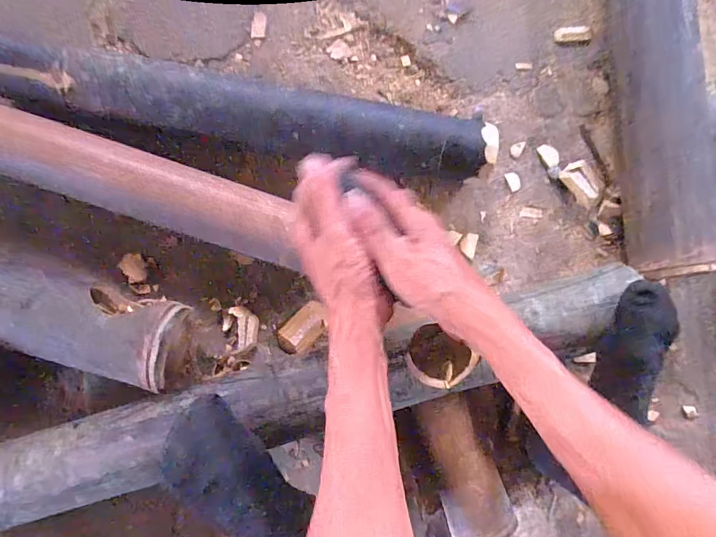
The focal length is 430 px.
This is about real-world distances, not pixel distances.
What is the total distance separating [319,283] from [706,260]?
0.391 m

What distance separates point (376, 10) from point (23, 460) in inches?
23.89

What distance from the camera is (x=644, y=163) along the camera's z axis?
469 millimetres

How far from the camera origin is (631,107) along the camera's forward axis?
48.4 cm

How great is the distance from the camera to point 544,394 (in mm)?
272

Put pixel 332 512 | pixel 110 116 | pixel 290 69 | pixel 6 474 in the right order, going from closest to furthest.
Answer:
pixel 332 512, pixel 6 474, pixel 110 116, pixel 290 69

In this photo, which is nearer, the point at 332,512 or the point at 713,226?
the point at 332,512

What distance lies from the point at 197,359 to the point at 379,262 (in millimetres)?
267

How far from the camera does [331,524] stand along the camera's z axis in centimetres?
26.3

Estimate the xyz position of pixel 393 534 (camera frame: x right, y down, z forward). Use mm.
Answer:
(21, 163, 264)

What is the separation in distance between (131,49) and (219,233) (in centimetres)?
25.8

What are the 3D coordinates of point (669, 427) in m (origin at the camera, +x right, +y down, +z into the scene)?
(0.360, 0.184, 0.506)

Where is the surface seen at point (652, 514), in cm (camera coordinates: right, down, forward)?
(15.5, 13.0, 23.1)

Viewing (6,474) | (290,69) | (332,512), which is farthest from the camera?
(290,69)

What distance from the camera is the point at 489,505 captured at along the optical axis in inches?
17.46

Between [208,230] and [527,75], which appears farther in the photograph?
[527,75]

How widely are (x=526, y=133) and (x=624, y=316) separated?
0.244 m

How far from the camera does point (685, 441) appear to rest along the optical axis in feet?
1.639

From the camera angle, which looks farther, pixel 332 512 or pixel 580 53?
pixel 580 53

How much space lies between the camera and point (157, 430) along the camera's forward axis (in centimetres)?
38.3

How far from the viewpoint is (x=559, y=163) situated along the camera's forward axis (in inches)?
20.72

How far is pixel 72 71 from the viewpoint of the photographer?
16.30 inches

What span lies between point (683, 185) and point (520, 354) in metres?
0.327
